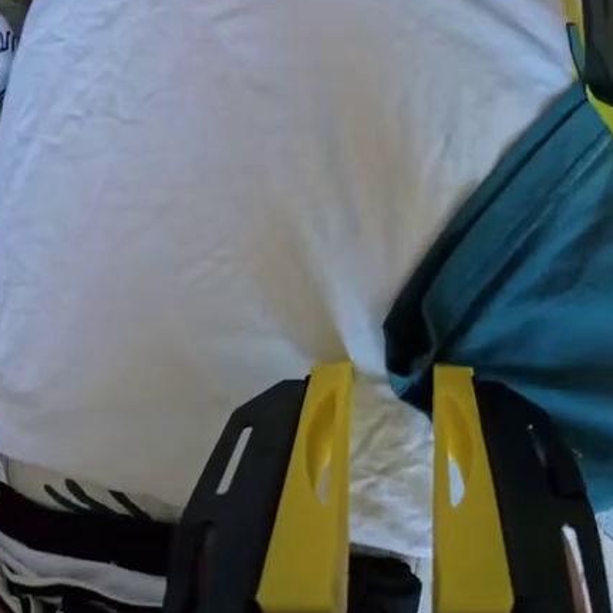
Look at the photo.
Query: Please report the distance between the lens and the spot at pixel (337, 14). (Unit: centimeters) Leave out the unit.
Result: 17.7
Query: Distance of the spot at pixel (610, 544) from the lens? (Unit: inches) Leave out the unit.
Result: 6.0
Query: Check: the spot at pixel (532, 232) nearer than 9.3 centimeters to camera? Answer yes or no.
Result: No
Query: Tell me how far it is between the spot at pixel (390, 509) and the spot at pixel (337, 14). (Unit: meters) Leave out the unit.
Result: 0.250
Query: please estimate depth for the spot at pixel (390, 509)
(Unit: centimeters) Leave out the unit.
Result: 17.8
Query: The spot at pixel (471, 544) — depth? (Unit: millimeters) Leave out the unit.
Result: 58
